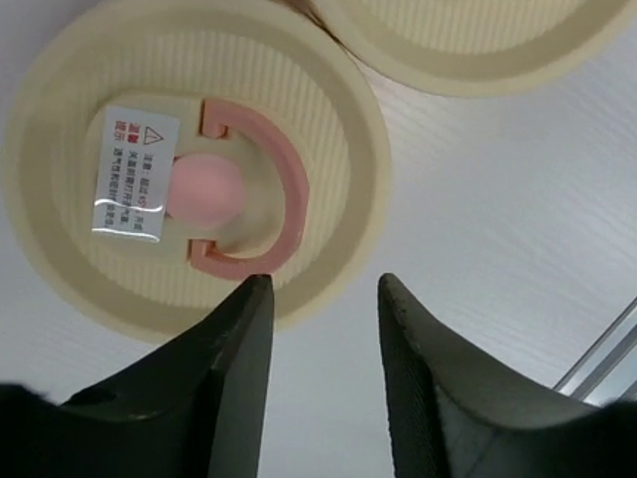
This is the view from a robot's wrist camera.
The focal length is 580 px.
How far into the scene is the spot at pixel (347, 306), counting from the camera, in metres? Approximately 0.278 m
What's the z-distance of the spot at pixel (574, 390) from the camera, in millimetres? Approximately 329 mm
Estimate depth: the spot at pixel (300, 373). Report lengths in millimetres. Approximately 295 mm
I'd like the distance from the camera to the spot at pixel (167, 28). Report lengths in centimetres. Approximately 15.2 cm
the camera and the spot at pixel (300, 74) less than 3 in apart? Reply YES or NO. NO
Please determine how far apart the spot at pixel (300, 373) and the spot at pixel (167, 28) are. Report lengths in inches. Approximately 7.6 in
